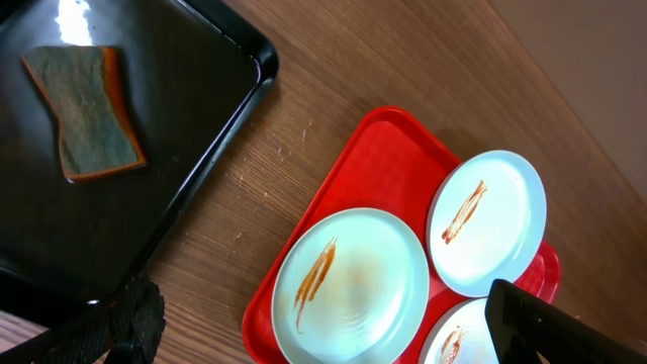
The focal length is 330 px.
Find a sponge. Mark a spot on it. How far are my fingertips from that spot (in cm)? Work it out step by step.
Where the fingertips would meet: at (320, 299), depth ~ 9.5 cm
Sponge: at (86, 121), depth ~ 23.2 cm
Ahead = object depth - fingertip depth = 23.2 - 9.5 = 13.7 cm
Right of the fingertips ~ -16.9 cm
Down from the fingertips ~ -7.7 cm
Total distance = sqrt(ahead**2 + right**2 + down**2) = sqrt(13.7**2 + (-16.9)**2 + (-7.7)**2) = 23.1 cm
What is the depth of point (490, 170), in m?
0.40
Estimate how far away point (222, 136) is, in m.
0.30
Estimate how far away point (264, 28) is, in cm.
31.4
